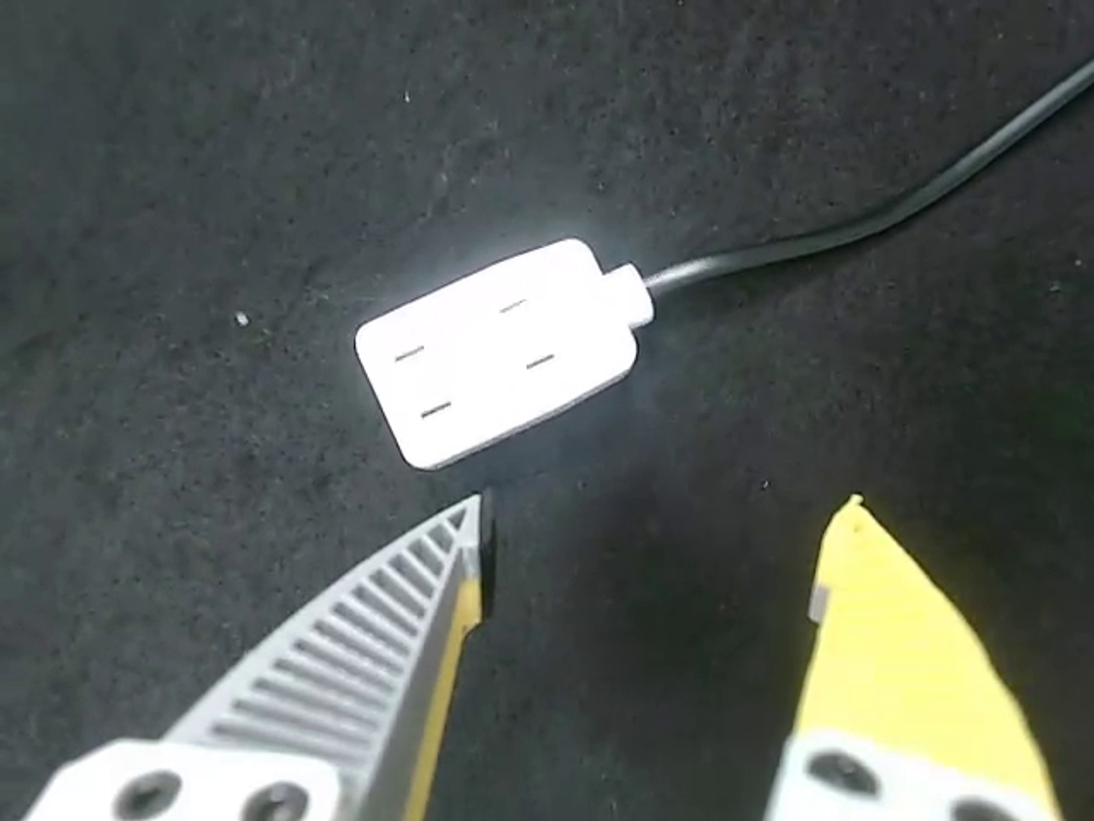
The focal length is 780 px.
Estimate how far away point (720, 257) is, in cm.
16.5
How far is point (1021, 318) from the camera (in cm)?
16.5
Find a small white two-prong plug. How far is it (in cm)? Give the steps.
Position in the image: (496, 351)
Opposite edges: (382, 405), (642, 283)
Size in pixels = sqrt((642 - 382)^2 + (405 - 283)^2) = 287 px
Physical size: about 5.7 cm
Distance = focal length * physical size / size in pixels = 780 * 5.7 / 287 = 15.5 cm
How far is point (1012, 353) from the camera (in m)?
0.165
